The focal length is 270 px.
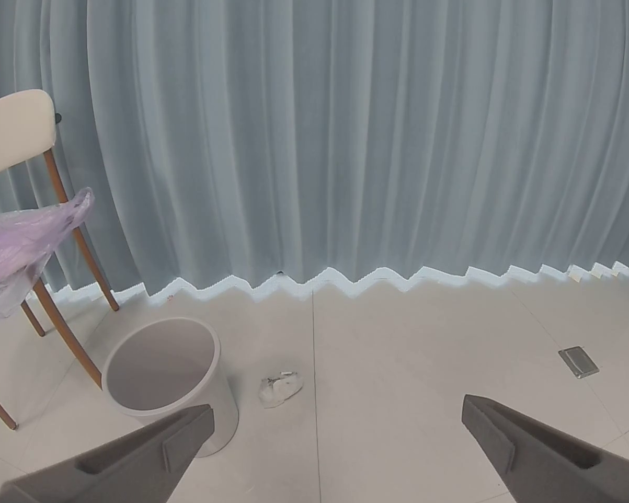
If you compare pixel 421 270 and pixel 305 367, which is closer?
pixel 305 367

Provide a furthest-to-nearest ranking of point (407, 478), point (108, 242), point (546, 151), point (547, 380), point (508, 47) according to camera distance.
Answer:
1. point (108, 242)
2. point (546, 151)
3. point (508, 47)
4. point (547, 380)
5. point (407, 478)

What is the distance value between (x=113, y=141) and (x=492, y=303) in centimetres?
131.4

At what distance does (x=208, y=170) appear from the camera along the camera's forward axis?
828 mm

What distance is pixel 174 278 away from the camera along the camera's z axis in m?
0.986

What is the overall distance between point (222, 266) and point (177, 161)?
40.1cm

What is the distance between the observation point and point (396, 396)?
0.546 meters

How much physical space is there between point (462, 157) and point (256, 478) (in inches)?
38.65

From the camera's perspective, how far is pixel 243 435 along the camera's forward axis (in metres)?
0.497

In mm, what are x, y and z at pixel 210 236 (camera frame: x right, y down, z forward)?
(-359, -56, 920)

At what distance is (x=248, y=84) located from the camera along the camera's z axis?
2.239ft

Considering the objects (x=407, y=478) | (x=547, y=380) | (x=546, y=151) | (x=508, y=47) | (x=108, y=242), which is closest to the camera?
(x=407, y=478)

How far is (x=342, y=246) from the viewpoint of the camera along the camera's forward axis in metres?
0.896

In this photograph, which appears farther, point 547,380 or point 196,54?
point 196,54

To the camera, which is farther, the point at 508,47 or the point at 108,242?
the point at 108,242

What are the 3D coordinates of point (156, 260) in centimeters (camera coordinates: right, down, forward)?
(-56.6, 2.3, 90.7)

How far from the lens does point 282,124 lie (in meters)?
0.713

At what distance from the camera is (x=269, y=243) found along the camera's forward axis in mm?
919

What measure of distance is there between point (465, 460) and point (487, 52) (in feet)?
3.341

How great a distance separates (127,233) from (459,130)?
3.590 feet

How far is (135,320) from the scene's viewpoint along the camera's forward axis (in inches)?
32.97

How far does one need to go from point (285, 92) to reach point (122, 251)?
77.9cm

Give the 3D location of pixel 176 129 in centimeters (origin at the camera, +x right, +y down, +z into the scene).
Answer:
(-40.5, -35.7, 72.7)
